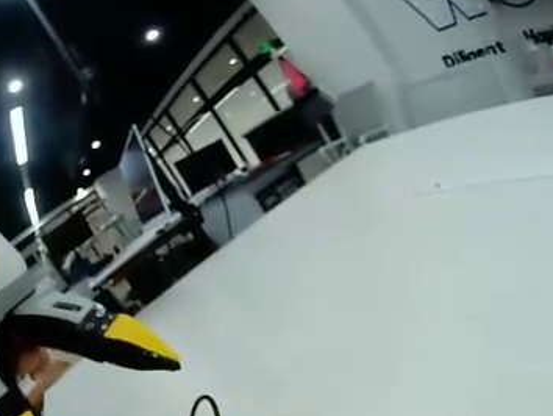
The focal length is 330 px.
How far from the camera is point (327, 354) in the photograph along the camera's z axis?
0.228 metres

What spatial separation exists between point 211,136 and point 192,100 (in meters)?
0.536

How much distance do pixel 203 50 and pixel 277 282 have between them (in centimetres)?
359.3

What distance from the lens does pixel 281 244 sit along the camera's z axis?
0.519 metres

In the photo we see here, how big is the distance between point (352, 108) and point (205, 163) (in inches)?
45.54

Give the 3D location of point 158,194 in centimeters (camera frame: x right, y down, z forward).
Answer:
(-26.1, -3.6, 71.0)

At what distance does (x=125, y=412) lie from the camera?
0.859 ft

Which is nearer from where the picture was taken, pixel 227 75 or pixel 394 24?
pixel 394 24

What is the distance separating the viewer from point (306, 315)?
29.3 centimetres

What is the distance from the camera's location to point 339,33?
1966mm

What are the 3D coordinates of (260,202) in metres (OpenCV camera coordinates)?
(-0.099, -0.034, 2.041)

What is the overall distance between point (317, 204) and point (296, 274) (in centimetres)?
27.2

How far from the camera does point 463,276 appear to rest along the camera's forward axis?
23.4 centimetres

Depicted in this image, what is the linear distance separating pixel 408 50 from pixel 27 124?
3.141 m

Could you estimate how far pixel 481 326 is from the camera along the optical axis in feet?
0.580

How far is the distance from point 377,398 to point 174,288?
1.659ft

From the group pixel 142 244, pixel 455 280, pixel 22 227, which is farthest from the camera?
pixel 22 227

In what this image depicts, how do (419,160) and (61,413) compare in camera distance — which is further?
(419,160)

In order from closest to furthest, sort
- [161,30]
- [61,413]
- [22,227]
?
1. [61,413]
2. [161,30]
3. [22,227]

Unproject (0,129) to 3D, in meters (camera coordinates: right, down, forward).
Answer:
(-2.369, -0.887, 2.166)

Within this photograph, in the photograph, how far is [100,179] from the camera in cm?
412.6

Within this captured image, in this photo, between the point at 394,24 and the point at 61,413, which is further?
the point at 394,24

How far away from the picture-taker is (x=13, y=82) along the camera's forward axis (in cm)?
187.8
